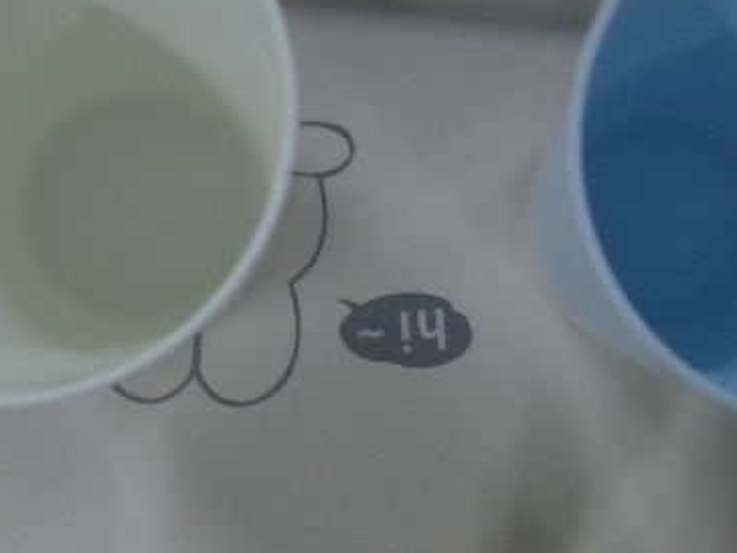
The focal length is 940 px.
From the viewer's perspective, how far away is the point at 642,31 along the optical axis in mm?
158

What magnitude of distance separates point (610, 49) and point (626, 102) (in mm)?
45

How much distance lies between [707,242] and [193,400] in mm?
116

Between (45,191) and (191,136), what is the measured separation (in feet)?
0.107

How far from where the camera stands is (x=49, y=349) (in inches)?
6.48

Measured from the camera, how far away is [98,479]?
0.199 metres

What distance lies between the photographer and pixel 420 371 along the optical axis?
0.202 metres

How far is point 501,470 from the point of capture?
0.201m

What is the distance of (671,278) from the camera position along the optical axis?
20.3 centimetres

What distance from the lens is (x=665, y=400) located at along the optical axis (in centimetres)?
20.3

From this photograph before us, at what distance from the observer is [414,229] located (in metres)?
0.205

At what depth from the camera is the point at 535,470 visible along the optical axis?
0.201 m

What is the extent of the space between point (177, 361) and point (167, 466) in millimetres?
22

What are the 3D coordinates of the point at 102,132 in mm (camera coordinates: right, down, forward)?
(-56, -30, 203)

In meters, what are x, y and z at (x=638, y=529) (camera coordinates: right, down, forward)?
(0.059, 0.055, 0.200)

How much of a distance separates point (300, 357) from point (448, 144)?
5.6cm

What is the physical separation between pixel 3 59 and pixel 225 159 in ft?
0.153

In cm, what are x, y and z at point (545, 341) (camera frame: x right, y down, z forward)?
(3.9, 1.4, 20.3)
